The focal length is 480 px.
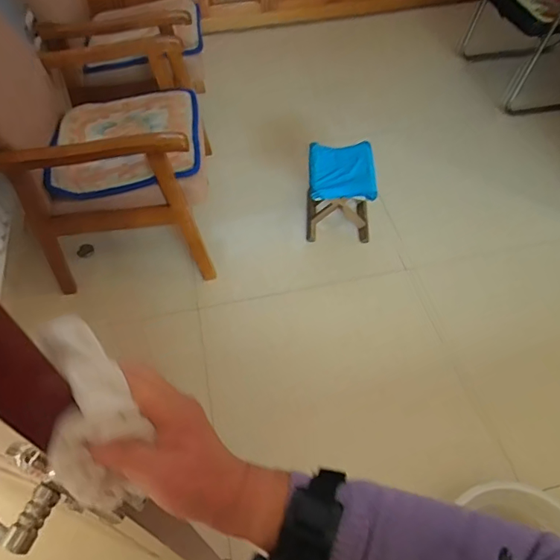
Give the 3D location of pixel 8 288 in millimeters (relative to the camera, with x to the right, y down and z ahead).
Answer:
(-931, 29, 1652)

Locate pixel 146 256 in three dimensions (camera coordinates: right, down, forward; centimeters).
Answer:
(-50.5, -8.9, 182.1)

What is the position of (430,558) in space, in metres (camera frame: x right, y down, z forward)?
(0.098, 0.182, 0.314)

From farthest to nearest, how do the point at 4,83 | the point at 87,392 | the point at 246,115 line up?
the point at 246,115, the point at 4,83, the point at 87,392

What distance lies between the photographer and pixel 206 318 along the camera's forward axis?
1.643m

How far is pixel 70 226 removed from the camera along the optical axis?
141.8 centimetres

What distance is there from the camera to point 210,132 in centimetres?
228.9

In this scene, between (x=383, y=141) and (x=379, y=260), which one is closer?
(x=379, y=260)

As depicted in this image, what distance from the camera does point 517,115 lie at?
2046 millimetres

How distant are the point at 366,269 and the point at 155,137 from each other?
34.91 inches

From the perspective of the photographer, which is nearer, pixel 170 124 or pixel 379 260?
pixel 170 124

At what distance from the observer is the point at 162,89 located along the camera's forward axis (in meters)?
1.618

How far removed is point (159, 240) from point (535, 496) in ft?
4.605

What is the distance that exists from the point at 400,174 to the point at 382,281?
21.99 inches

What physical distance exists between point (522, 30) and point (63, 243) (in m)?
1.942

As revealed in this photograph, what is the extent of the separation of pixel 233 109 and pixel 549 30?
4.517 feet

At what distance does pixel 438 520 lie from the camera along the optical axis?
1.093ft

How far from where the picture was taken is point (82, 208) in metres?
1.400

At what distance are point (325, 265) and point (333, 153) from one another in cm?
40.6

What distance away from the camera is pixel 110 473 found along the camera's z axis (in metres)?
0.329

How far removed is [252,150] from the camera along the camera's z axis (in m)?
2.150

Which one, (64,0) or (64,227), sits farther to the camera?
(64,0)

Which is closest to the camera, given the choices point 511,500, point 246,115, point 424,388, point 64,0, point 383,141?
point 511,500
